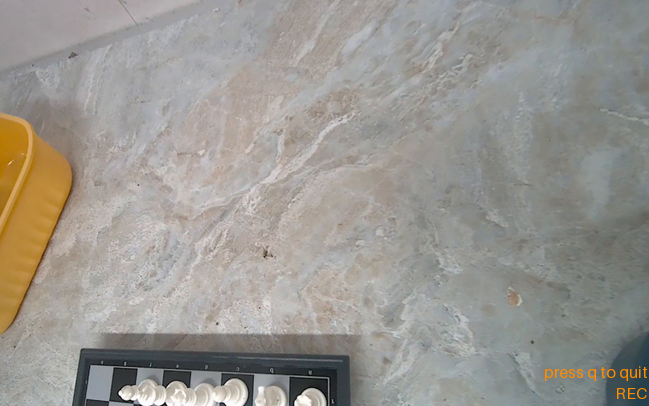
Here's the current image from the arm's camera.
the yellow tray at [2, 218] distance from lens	0.32 m
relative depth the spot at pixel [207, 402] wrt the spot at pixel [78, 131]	-0.19 m
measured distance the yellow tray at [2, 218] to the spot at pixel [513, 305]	0.45 m
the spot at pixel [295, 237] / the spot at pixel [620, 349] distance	0.21 m
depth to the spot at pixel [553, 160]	0.29 m
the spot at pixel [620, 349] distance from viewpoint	0.24 m
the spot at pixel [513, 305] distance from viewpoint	0.25 m
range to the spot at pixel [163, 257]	0.33 m
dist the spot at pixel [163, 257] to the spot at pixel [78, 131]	0.23 m
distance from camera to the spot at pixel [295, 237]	0.31 m
